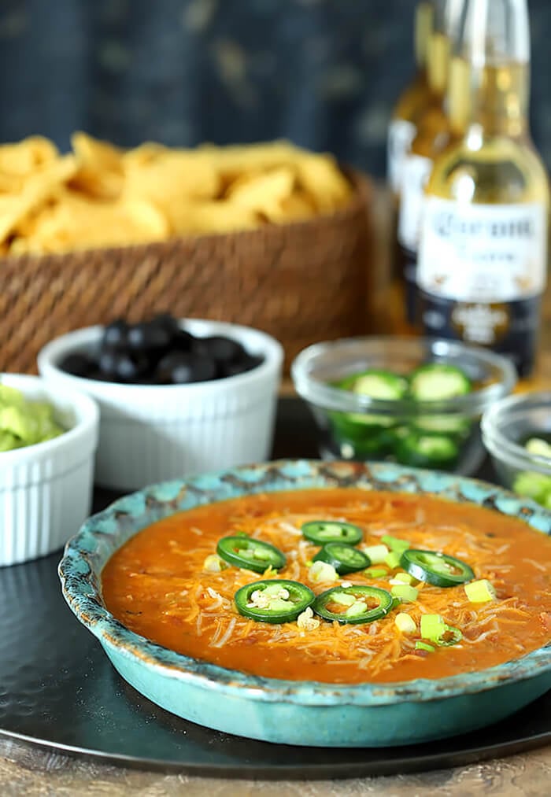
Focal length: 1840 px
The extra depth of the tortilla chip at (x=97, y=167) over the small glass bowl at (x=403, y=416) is 0.143 metres.
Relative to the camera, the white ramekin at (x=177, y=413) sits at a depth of 0.723 metres.
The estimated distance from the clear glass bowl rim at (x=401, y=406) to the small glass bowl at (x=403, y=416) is 0.005 metres.
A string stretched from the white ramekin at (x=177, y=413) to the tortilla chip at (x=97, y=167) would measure 0.191 metres.
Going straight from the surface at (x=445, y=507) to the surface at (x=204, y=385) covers 0.116 metres.
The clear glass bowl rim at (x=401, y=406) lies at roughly 0.722 metres from the camera.
